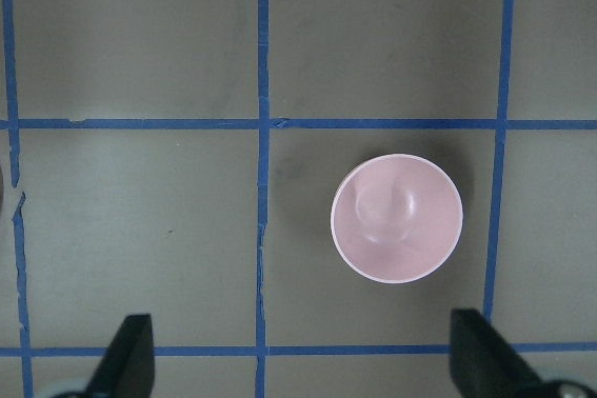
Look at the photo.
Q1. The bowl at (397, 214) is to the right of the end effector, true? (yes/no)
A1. yes

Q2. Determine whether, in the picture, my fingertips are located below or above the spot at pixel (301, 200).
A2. below

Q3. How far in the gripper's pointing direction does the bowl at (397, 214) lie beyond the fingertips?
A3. 33.2 cm

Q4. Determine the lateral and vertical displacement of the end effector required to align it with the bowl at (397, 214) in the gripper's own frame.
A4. right: 12.2 cm, down: 4.5 cm

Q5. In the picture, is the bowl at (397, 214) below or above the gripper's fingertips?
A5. above

